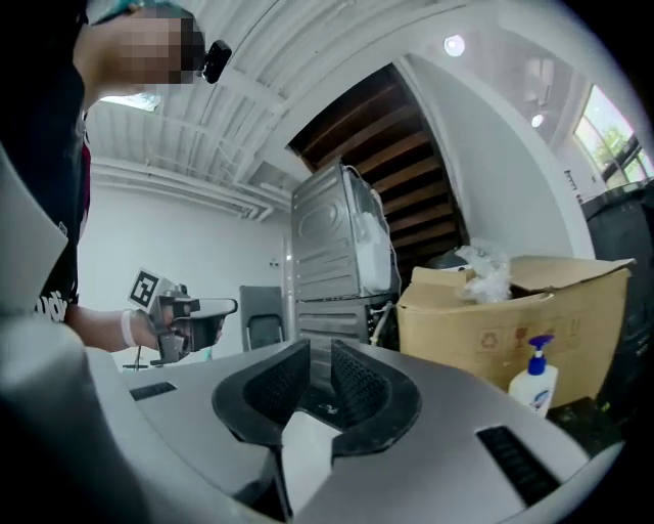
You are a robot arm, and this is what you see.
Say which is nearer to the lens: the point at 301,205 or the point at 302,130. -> the point at 301,205
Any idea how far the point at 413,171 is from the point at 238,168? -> about 6.1ft
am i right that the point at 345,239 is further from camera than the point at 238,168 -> no
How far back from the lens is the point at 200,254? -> about 5.4ft
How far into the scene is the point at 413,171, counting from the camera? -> about 4.3ft
